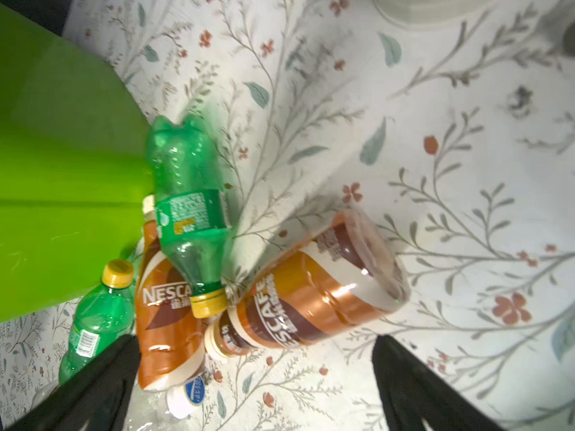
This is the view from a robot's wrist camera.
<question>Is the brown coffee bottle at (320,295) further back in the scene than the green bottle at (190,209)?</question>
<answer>no</answer>
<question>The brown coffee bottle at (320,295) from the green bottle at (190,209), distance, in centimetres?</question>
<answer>About 11.2 centimetres, straight-line.</answer>
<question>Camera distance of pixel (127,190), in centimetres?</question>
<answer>21.4 centimetres from the camera.</answer>
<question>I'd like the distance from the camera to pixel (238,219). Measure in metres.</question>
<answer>0.224 metres, roughly.</answer>
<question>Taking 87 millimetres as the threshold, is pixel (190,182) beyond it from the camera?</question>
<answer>yes</answer>
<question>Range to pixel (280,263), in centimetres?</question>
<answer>I'd estimate 15.0 centimetres.</answer>
